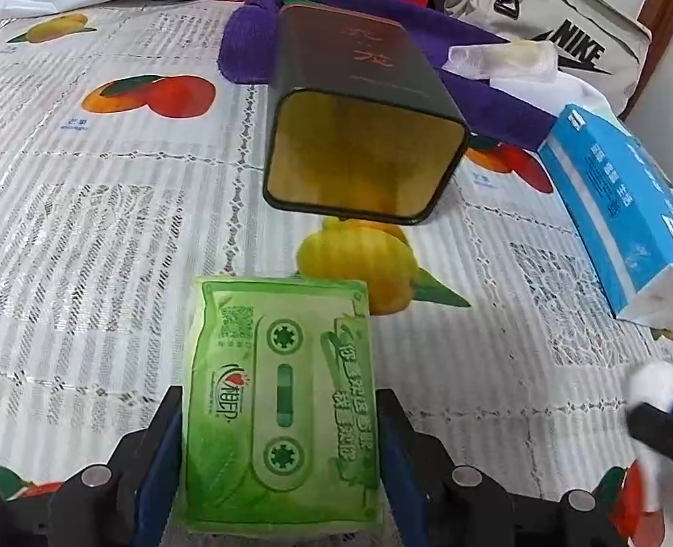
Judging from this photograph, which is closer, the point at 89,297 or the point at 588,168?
the point at 89,297

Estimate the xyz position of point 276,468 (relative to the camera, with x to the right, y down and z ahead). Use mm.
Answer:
(-14, 47, 91)

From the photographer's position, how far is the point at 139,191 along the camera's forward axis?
165mm

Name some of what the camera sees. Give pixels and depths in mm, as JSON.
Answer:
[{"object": "green tissue pack", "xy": [282, 411], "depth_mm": 97}, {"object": "blue tissue box", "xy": [621, 205], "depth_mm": 206}, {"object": "dark tin", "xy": [362, 125], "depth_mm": 150}]

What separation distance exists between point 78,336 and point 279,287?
74mm

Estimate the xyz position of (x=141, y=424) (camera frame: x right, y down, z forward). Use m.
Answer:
(-0.059, 0.047, 0.109)

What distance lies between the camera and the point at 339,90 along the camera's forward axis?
13.9 cm

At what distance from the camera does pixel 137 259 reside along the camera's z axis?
0.14 metres

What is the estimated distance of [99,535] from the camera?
0.173 feet

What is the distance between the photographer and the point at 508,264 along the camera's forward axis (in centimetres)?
20.2

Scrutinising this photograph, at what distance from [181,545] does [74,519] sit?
0.05 meters

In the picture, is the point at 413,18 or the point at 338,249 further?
the point at 413,18

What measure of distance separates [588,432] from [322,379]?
138 mm

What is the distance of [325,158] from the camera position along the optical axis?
0.16 m

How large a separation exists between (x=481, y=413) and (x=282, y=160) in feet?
0.42

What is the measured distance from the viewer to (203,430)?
9.2 cm

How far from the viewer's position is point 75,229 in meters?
0.14
